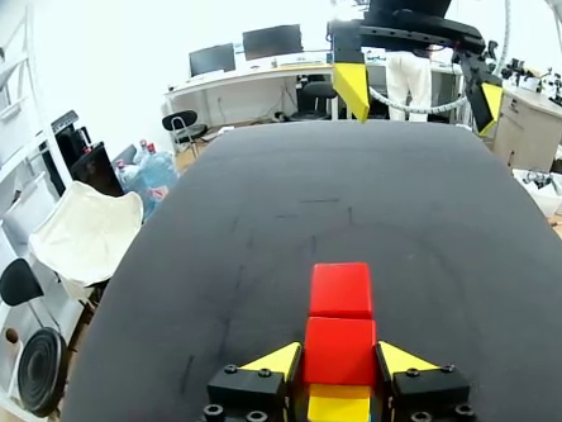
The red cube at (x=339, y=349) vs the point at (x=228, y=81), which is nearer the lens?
red cube at (x=339, y=349)

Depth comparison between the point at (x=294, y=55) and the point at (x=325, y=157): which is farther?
point at (x=294, y=55)

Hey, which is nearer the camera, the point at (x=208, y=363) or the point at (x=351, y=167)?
point at (x=208, y=363)

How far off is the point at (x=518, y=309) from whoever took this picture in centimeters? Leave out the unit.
18.4

